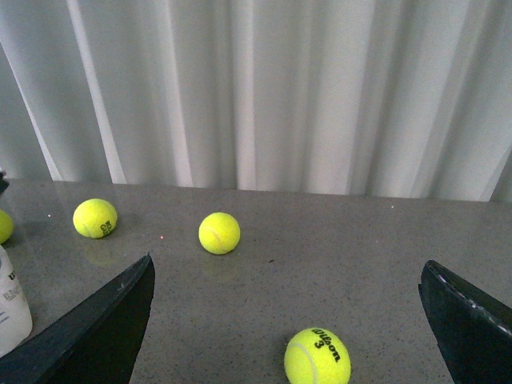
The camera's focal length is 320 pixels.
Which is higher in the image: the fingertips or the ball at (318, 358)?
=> the fingertips
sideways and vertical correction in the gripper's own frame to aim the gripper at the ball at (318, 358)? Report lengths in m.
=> right 0.050 m and down 0.213 m
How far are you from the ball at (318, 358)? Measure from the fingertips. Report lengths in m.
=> 0.244 m
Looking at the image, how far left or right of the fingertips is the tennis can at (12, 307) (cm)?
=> left 28.6 cm
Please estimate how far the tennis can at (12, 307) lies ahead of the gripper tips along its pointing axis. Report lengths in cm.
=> 17.0 cm
